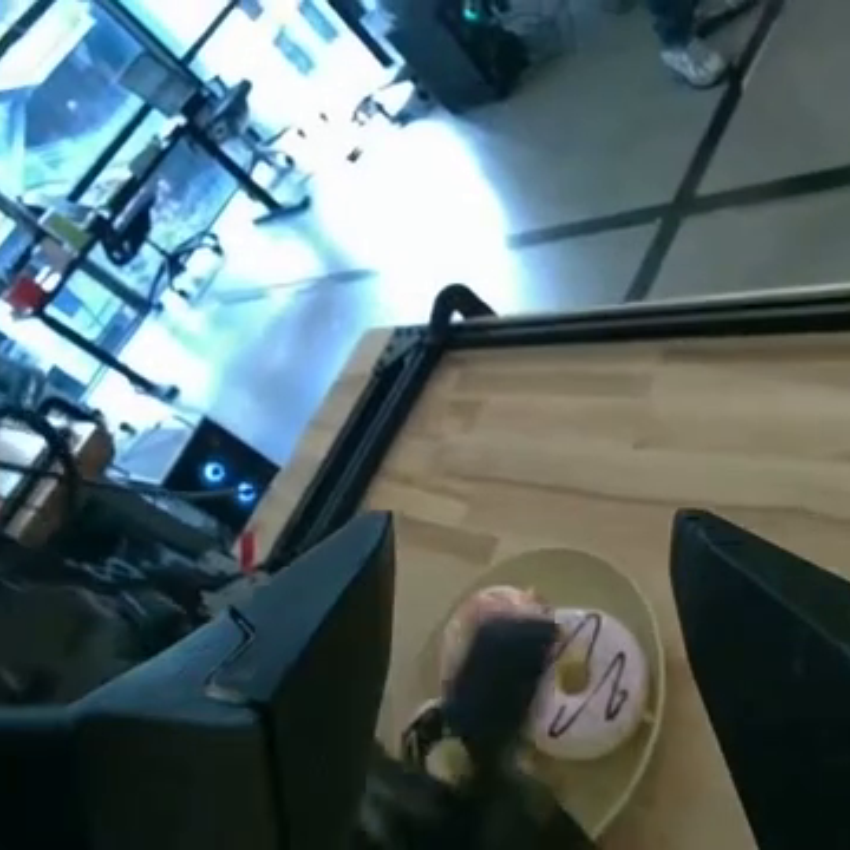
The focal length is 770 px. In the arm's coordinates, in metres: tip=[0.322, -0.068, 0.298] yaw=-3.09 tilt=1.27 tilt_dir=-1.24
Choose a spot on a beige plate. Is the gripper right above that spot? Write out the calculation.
Beige plate: pixel (633, 619)
Going straight down, the gripper lands: right of the picture
Offset right in the picture ≈ -0.140 m
Offset up in the picture ≈ 0.172 m
Picture right, in the arm's axes = (cos(yaw), sin(yaw)) = (cos(-3.09), sin(-3.09)) = (-0.999, -0.052)
Picture up, in the arm's axes = (-sin(yaw), cos(yaw)) = (0.052, -0.999)
Move = offset right × picture right + offset up × picture up = -0.140 × (-0.999, -0.052) + 0.172 × (0.052, -0.999) = (0.149, -0.165) m
Target = tip + move = (0.322, -0.068) + (0.149, -0.165) = (0.471, -0.233) m
Length of the move = √(0.149² + (-0.165)²) = 0.222 m
Lined up (within 0.02 m)? 0.222 ≥ 0.02, so no
